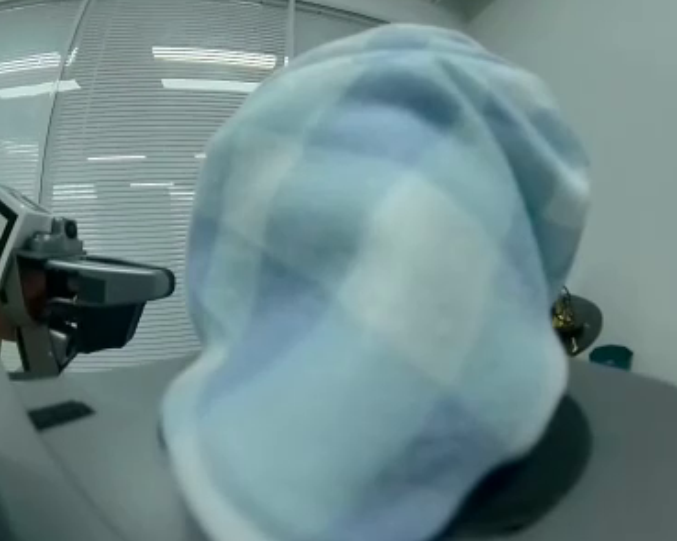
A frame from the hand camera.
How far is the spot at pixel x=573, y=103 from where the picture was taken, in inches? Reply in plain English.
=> The estimated depth of the spot at pixel x=573, y=103 from the camera is 38.5 in.
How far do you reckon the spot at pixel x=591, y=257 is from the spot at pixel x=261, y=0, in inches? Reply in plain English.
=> Taking depth into account, the spot at pixel x=591, y=257 and the spot at pixel x=261, y=0 are 88.0 in apart.
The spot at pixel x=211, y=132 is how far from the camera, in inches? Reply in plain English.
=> Along the camera's viewing axis, the spot at pixel x=211, y=132 is 40.5 in out.
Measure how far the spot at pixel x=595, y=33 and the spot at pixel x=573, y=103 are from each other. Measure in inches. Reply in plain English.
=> The Euclidean distance from the spot at pixel x=595, y=33 to the spot at pixel x=573, y=103 measures 16.0 in.
